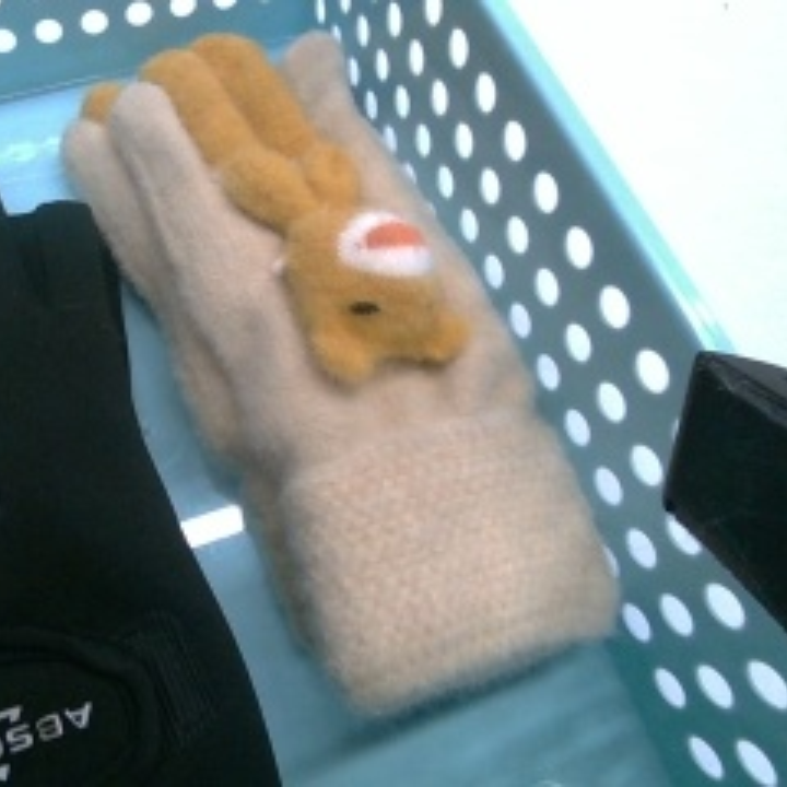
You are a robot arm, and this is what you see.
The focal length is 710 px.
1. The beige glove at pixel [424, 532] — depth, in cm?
14.7 cm.
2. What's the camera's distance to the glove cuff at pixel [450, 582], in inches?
5.7 in.
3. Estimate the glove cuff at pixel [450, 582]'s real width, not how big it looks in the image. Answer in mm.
70 mm.
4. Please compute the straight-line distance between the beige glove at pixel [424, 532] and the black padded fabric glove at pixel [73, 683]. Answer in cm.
7.8 cm.
